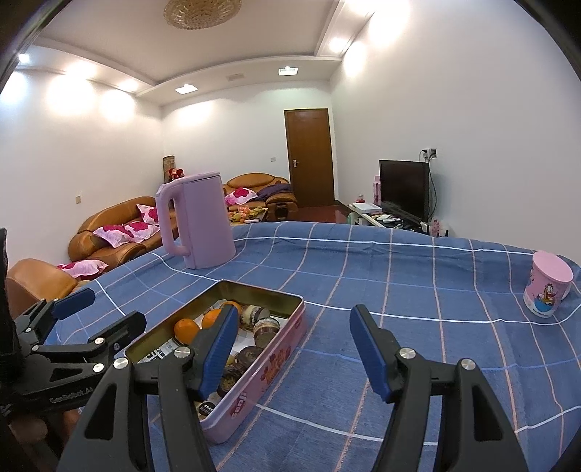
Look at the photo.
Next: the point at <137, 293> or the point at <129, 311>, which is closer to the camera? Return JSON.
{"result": "point at <129, 311>"}
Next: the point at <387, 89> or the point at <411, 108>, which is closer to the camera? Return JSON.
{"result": "point at <411, 108>"}
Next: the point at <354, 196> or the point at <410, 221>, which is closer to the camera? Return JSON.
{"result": "point at <410, 221>"}
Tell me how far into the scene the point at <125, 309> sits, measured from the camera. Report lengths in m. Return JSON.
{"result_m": 0.33}
